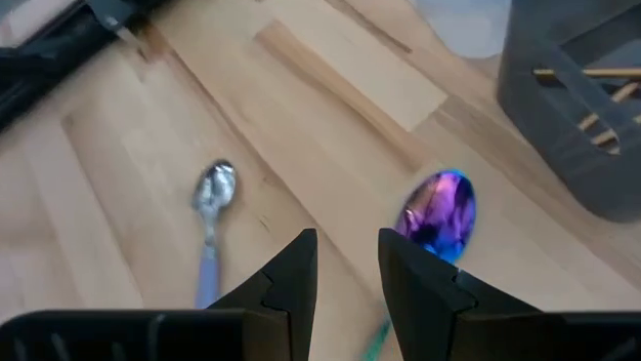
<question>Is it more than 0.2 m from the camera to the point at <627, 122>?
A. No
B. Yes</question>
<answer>A.</answer>
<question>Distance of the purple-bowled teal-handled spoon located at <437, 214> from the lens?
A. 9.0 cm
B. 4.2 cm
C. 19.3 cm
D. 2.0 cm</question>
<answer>C.</answer>
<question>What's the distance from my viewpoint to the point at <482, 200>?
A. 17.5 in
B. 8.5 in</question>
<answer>B.</answer>
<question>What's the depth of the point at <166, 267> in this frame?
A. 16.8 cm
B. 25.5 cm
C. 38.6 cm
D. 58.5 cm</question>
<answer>B.</answer>
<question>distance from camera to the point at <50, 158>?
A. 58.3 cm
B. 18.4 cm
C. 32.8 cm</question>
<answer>C.</answer>
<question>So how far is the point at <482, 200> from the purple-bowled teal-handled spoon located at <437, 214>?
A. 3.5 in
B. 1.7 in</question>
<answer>B.</answer>
